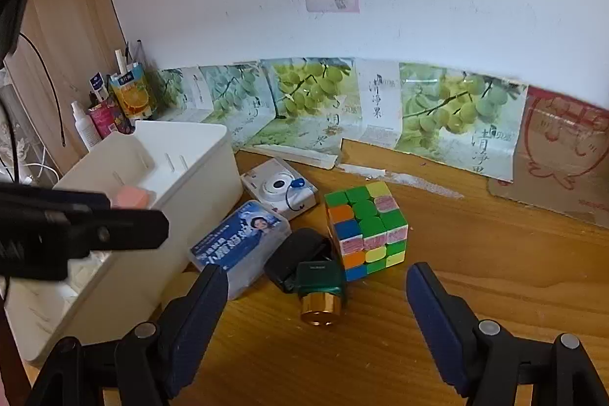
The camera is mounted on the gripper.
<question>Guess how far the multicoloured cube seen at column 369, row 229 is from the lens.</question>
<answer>220 millimeters</answer>
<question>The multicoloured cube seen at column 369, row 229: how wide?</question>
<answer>56 millimeters</answer>
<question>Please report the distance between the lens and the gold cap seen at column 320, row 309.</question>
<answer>202 millimeters</answer>
